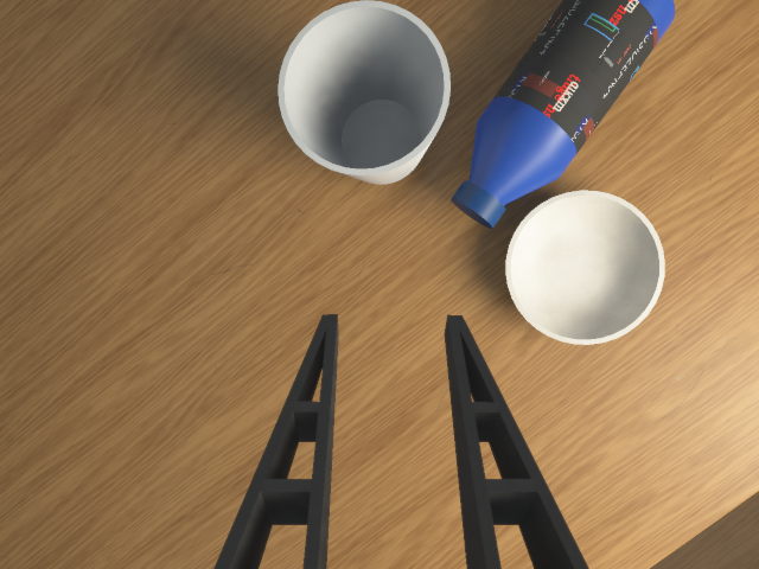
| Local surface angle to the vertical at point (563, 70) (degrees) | 81 |
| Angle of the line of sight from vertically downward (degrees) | 5 |
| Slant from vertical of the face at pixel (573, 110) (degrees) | 65 |
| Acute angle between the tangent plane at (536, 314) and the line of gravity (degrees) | 36 |
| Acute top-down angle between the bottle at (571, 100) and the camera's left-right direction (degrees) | 54 |
